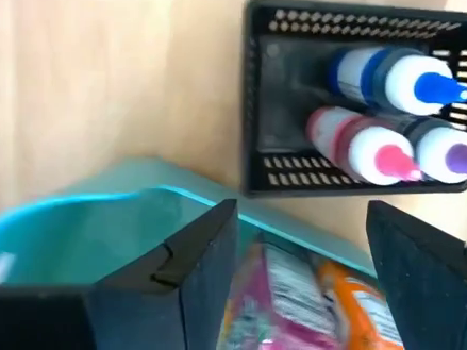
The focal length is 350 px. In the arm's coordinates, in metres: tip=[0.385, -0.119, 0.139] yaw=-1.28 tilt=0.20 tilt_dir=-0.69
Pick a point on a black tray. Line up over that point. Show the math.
Black tray: pixel (292, 86)
Going straight down, the gripper lands at: (255, 134)
Error right in the image ≈ 0.027 m
Error up in the image ≈ 0.032 m
Image right, in the arm's axes = (cos(yaw), sin(yaw)) = (cos(-1.28), sin(-1.28)) = (0.287, -0.958)
Image up, in the arm's axes = (-sin(yaw), cos(yaw)) = (0.958, 0.287)
Move = error right · image right + error up · image up = 0.027 · (0.287, -0.958) + 0.032 · (0.958, 0.287) = (0.038, -0.017) m
New position = tip + move = (0.385, -0.119) + (0.038, -0.017) = (0.423, -0.136) m
Length of the move = √(0.038² + (-0.017)²) = 0.042 m
Already lined up (within 0.02 m)? 0.042 ≥ 0.02, so no
